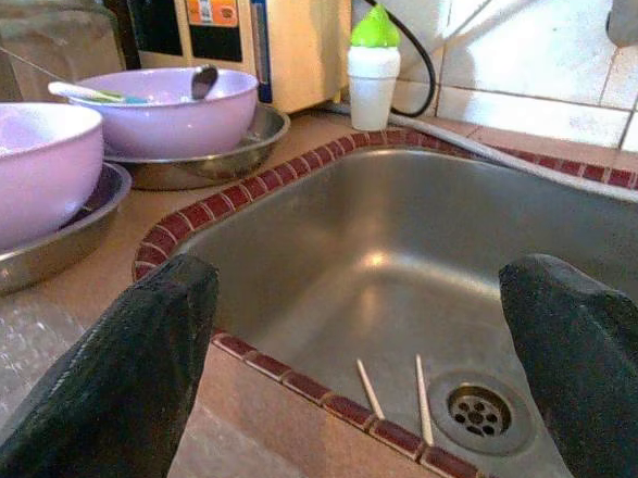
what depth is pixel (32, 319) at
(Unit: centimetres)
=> Looking through the camera, pixel (32, 319) is about 20.3 centimetres away.
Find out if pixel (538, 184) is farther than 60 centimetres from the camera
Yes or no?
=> no
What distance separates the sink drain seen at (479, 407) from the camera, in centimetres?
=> The estimated depth of the sink drain seen at (479, 407) from the camera is 35.6 centimetres.
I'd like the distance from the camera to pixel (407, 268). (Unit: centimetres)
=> From where the picture was taken, pixel (407, 268) is about 48.0 centimetres away.
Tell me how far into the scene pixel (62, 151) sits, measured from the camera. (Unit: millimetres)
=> Relative to the camera, pixel (62, 151) sits at a depth of 214 millimetres.
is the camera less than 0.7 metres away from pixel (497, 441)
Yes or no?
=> yes
